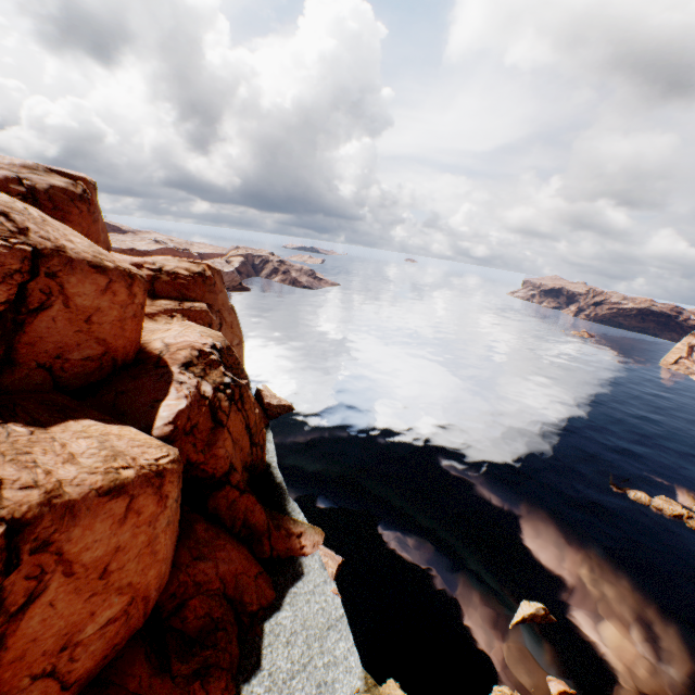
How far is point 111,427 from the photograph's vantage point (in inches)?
789

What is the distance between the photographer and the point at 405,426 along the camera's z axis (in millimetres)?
53062

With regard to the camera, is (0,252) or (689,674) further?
(689,674)

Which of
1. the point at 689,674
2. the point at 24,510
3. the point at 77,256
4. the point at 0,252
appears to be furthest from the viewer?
the point at 689,674

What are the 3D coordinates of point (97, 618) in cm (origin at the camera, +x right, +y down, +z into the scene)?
(-1178, 1276, 1636)

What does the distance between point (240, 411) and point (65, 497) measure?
16793mm

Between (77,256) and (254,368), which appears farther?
(254,368)

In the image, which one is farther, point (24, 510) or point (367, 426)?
point (367, 426)

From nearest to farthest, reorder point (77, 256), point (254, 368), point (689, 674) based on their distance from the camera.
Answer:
1. point (77, 256)
2. point (689, 674)
3. point (254, 368)

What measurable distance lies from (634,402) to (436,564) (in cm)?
7117

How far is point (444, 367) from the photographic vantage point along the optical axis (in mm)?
79750

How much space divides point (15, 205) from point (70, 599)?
23.4 metres

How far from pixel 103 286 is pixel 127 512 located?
16.1 meters

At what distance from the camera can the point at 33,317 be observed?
21.4 m

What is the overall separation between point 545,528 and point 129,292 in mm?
46121

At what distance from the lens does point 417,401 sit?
61.6 m

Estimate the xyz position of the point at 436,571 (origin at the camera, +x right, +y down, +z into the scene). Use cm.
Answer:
(781, 1979, 3067)

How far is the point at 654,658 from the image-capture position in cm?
2639

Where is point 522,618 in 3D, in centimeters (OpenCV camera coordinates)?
(1392, 2150, 2758)

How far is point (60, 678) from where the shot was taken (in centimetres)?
1534

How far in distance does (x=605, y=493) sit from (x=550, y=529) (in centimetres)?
1340

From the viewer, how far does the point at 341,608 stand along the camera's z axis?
26562mm

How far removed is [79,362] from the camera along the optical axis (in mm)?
24266
